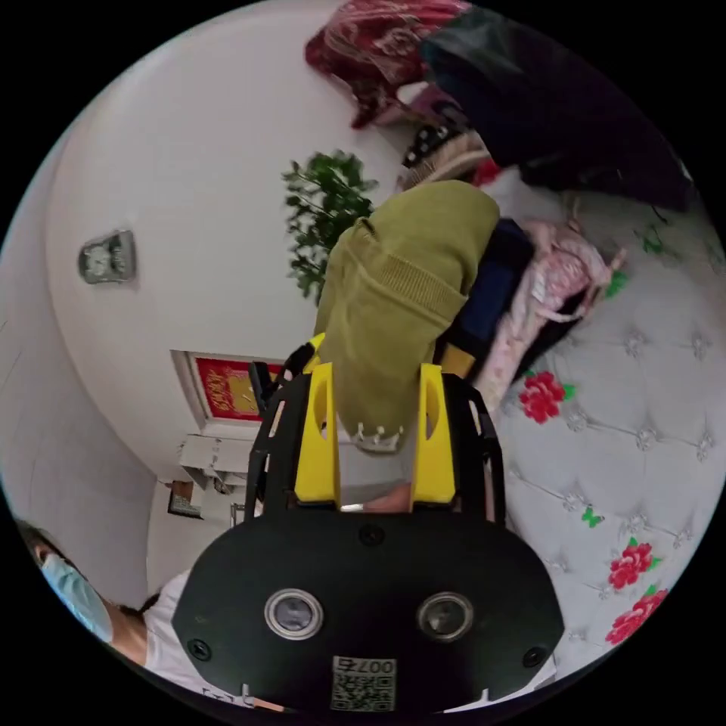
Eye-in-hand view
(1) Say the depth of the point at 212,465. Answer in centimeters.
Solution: Around 148.6 cm.
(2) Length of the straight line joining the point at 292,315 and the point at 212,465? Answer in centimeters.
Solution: Around 155.7 cm.
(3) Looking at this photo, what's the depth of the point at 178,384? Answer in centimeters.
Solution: Around 118.4 cm.
